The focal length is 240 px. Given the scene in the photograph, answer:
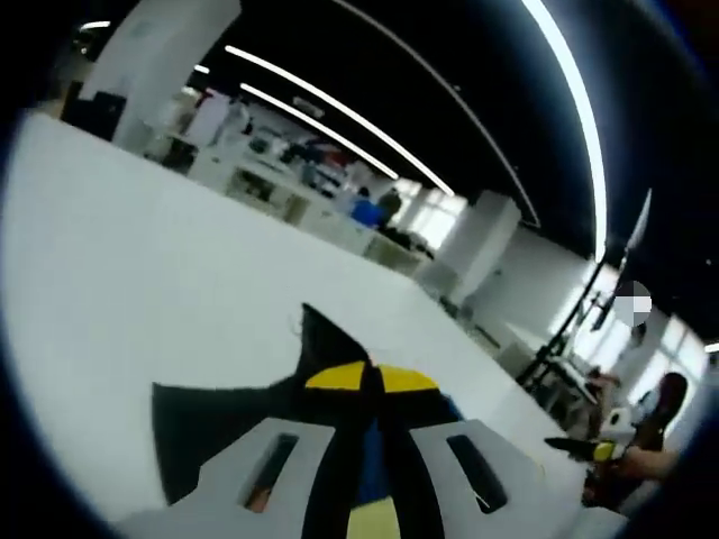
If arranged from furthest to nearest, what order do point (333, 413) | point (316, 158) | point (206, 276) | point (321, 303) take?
point (316, 158), point (321, 303), point (206, 276), point (333, 413)

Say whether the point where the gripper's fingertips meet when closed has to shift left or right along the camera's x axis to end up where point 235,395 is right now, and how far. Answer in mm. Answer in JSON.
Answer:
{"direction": "left", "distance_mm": 128}

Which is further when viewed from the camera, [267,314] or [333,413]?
[267,314]

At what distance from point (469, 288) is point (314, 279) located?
403.4 centimetres

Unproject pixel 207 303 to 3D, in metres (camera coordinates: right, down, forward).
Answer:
(-0.218, 0.054, 0.264)

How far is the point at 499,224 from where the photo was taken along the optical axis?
384.9 cm

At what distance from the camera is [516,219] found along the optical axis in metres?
4.04

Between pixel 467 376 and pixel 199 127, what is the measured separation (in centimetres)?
237.4

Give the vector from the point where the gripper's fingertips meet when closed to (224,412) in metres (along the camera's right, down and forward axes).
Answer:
(-0.128, 0.083, 0.029)

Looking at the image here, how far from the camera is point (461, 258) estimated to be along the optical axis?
414.1cm

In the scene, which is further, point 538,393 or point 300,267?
point 538,393

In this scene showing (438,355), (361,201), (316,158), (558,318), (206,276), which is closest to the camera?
(206,276)

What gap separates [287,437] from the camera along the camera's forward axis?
0.05 m

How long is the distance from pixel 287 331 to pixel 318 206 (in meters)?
1.99

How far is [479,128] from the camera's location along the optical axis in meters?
2.47

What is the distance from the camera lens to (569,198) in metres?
2.65

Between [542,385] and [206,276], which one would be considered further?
[542,385]

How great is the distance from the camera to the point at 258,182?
4.04m

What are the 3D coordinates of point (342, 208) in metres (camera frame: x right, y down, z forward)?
(-0.332, -0.671, 2.829)

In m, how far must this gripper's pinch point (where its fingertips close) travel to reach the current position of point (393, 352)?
0.35

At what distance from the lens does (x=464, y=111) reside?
2295 mm

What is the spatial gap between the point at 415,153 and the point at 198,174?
14.761ft

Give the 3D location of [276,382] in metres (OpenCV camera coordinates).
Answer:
(-0.104, 0.133, 0.229)

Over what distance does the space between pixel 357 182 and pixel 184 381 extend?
5.93 metres

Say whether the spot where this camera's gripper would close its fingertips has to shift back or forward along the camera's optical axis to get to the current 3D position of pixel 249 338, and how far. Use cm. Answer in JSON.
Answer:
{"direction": "forward", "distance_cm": 14.0}

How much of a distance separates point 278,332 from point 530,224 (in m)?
5.30

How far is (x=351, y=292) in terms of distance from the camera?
610 millimetres
